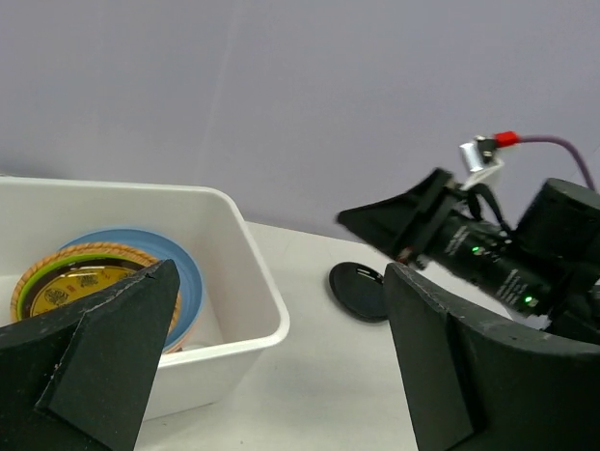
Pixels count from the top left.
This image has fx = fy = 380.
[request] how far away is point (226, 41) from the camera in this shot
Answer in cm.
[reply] Approx. 59.1 centimeters
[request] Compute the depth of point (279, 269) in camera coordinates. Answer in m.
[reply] Approx. 0.728 meters
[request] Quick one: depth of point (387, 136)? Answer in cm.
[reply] Approx. 74.4 centimeters
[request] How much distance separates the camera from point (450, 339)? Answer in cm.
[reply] Approx. 8.8 centimeters
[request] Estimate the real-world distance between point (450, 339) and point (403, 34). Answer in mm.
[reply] Approx. 656 millimeters
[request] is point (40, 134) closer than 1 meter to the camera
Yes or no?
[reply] Yes
